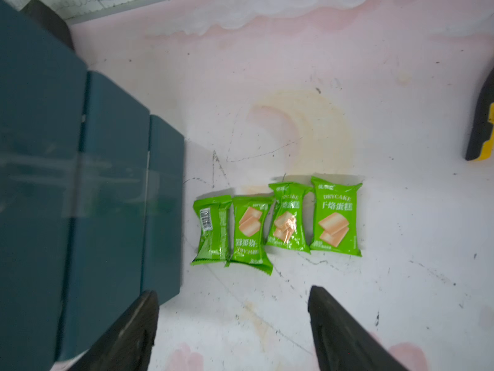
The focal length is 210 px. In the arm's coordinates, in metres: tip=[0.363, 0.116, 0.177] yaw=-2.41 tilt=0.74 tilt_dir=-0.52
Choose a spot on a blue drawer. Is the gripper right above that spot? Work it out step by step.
Blue drawer: at (162, 199)
Spot straight below the gripper: (268, 262)
Gap right in the picture ≈ -0.118 m
Gap up in the picture ≈ 0.065 m
Picture right, in the arm's axes = (cos(yaw), sin(yaw)) = (cos(-2.41), sin(-2.41)) = (-0.744, -0.668)
Picture up, in the arm's axes = (-sin(yaw), cos(yaw)) = (0.668, -0.744)
Move = gap right × picture right + gap up × picture up = -0.118 × (-0.744, -0.668) + 0.065 × (0.668, -0.744) = (0.131, 0.030) m
Goal = tip + move = (0.363, 0.116) + (0.131, 0.030) = (0.494, 0.146) m
Length of the move = √(0.131² + 0.030²) = 0.134 m
Lined up (within 0.02 m)? 0.134 ≥ 0.02, so no
